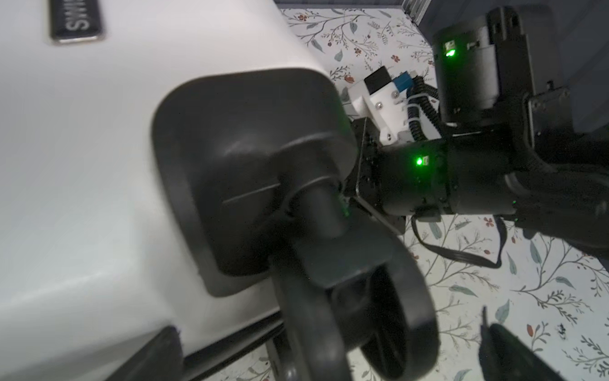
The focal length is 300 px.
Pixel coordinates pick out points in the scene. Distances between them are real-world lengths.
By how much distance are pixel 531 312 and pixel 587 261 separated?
0.446ft

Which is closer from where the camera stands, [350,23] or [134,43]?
[134,43]

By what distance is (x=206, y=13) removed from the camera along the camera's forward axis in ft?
0.434

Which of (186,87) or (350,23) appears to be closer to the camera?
(186,87)

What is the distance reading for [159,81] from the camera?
107 millimetres

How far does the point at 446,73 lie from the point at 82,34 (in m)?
0.187

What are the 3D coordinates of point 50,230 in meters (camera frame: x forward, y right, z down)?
(0.083, -0.063, 0.009)

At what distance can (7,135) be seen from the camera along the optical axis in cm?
9.1

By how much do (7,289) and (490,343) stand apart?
124 millimetres

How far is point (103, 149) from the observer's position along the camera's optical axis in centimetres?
9.3

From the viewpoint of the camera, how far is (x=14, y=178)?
8.6 centimetres

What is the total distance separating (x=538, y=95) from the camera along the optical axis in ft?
0.507

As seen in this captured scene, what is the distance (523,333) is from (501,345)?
1.041 ft

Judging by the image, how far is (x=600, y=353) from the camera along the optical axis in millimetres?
324

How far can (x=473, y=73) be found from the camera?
0.173 metres

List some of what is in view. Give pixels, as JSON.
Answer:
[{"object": "wheel", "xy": [366, 320]}]

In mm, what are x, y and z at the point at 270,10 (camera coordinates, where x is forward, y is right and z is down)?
(148, -16, -84)

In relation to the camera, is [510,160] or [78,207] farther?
[510,160]
